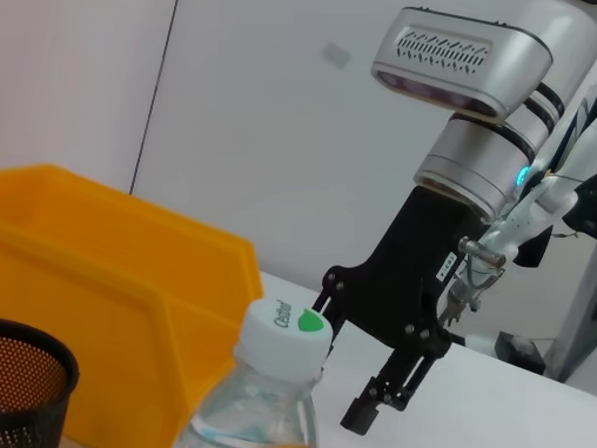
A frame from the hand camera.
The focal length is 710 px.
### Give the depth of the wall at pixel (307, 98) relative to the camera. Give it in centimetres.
82.4 cm

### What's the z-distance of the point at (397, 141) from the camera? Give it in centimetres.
81.1 cm

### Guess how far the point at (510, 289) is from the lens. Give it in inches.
101.6 in

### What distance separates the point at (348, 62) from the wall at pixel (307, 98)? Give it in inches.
2.4 in

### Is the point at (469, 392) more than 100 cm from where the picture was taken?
no

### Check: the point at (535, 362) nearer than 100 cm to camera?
no

